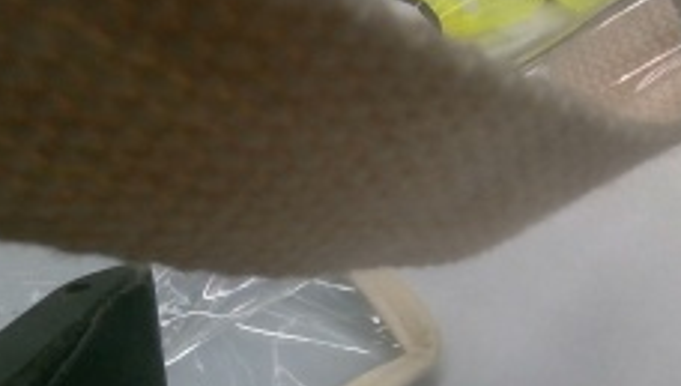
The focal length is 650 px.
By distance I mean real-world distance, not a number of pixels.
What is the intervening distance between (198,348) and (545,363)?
9.5 cm

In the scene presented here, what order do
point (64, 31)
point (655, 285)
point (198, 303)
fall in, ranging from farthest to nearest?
point (655, 285) → point (198, 303) → point (64, 31)

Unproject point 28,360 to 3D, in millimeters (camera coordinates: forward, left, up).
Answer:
(68, 32, -17)

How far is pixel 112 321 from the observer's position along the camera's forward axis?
0.260ft

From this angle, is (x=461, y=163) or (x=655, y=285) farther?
(x=655, y=285)

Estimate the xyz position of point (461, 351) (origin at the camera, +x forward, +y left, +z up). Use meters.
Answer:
(0.176, -0.034, -0.044)

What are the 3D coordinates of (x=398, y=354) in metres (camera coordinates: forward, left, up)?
(0.165, -0.015, -0.042)

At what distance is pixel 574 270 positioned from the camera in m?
0.207

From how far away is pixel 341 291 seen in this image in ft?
0.585

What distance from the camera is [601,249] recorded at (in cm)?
21.6

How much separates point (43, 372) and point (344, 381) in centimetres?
10.0

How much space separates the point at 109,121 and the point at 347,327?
5.59 inches

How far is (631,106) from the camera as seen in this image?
107 mm

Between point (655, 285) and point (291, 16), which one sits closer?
point (291, 16)

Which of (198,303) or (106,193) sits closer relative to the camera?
(106,193)

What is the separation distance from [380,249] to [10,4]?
0.106ft

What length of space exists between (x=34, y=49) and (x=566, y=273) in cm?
19.6

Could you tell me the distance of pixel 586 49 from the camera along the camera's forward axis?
0.390 feet

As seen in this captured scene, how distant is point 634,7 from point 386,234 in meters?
0.088

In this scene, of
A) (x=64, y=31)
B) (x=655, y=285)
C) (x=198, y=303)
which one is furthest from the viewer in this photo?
(x=655, y=285)

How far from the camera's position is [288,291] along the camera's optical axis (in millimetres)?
175

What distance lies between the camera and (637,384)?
0.176 metres

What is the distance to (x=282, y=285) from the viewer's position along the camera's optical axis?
0.578 ft
